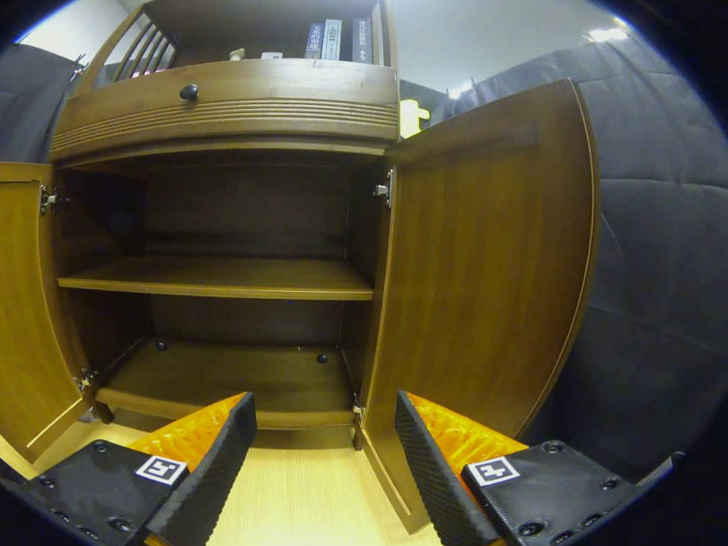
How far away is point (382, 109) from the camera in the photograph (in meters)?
0.32

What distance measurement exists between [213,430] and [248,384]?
50.0cm

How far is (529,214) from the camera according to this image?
0.479ft

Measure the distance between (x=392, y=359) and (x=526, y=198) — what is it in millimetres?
265

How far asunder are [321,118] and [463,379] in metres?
0.35

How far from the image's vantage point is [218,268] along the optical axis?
465 millimetres

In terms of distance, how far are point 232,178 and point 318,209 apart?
22.0 centimetres

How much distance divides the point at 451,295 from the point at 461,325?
0.03 m

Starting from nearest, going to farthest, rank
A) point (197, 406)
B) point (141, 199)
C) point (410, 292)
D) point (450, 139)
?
point (450, 139), point (410, 292), point (197, 406), point (141, 199)

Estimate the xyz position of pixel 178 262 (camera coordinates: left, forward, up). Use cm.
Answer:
(36.3, 48.0, 2.5)

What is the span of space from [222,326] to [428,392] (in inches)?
23.53

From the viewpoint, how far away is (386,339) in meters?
0.36

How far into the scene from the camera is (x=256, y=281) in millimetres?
397

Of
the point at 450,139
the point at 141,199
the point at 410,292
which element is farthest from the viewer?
the point at 141,199

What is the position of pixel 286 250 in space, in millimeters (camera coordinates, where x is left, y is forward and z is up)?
(180, 654, 59)

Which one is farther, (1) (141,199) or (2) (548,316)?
(1) (141,199)

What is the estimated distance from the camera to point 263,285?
1.255 feet

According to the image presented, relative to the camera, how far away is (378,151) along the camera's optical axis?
1.093ft

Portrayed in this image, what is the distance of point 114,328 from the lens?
1.441 feet

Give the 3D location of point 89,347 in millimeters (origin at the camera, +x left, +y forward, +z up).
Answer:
(509, 333, -162)

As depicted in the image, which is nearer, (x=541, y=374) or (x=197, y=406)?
(x=541, y=374)

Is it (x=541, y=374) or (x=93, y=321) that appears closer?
(x=541, y=374)

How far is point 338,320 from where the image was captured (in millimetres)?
735
